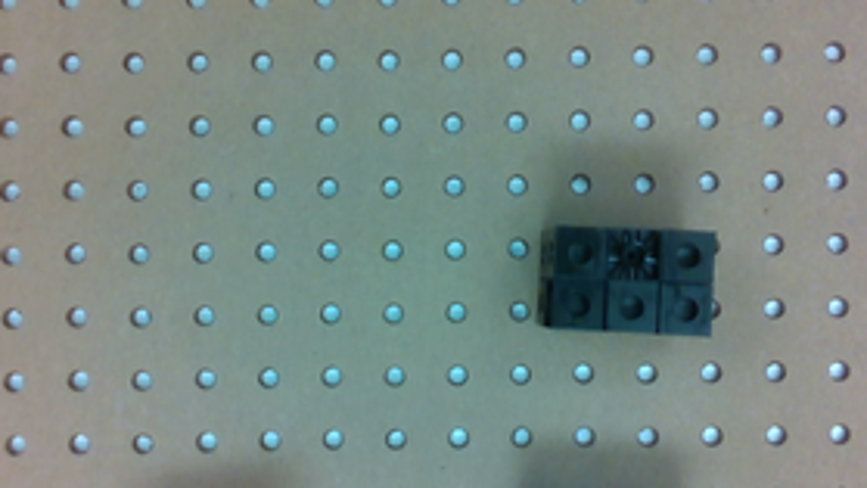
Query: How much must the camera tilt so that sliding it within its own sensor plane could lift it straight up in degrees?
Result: 88
